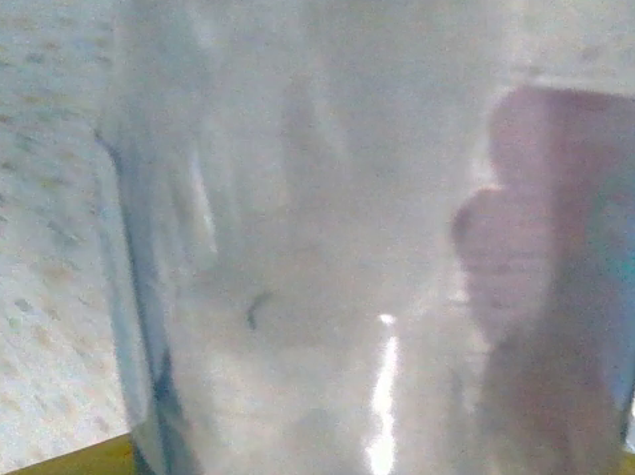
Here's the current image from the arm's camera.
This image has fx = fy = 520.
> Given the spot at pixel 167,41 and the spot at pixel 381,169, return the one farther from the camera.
spot at pixel 381,169
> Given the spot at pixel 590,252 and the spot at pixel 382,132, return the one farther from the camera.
spot at pixel 590,252
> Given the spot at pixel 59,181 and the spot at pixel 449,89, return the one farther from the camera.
spot at pixel 449,89
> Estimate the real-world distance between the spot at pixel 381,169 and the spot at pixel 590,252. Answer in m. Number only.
0.124
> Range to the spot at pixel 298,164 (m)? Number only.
0.141
